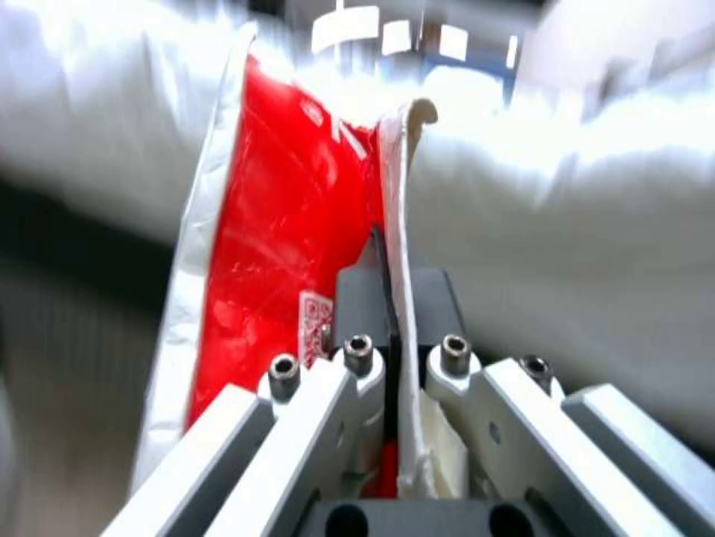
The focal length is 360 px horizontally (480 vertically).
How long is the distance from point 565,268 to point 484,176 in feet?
0.43

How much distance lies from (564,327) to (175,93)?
0.51 m

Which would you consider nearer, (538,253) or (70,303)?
(538,253)

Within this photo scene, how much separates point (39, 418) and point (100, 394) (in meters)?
0.07

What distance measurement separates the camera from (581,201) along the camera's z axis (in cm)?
39.9

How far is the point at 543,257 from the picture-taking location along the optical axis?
1.391 ft

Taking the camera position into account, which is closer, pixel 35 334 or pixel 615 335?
pixel 615 335

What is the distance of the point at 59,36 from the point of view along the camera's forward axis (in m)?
0.43

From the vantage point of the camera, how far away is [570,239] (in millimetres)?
416

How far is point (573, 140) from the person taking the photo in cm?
38.1

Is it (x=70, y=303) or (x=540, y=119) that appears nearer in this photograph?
(x=540, y=119)

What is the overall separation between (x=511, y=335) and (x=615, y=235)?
144 mm

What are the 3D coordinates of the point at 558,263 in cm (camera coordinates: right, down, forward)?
(23.6, -0.2, 42.3)

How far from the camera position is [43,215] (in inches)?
20.48

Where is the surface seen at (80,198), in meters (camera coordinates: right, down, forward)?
(-0.386, -0.071, 0.498)

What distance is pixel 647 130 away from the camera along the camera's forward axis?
0.38 meters

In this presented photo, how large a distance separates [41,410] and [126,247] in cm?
20.0

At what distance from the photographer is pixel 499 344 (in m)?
0.46

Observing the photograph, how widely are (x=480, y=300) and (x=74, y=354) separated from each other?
64.9 cm

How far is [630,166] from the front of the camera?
383mm

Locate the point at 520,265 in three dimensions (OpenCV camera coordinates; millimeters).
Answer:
(193, 0, 429)
